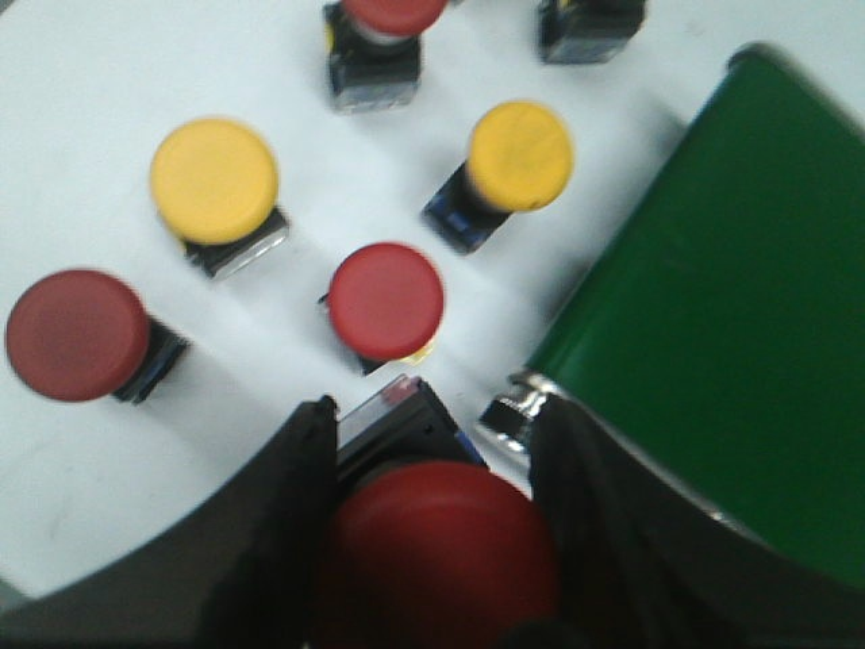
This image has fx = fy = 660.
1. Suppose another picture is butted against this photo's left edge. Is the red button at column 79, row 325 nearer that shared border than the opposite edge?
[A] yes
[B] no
A
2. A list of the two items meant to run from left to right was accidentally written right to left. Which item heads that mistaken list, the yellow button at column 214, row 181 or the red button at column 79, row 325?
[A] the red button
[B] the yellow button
B
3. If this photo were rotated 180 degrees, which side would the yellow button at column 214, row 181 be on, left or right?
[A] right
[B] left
A
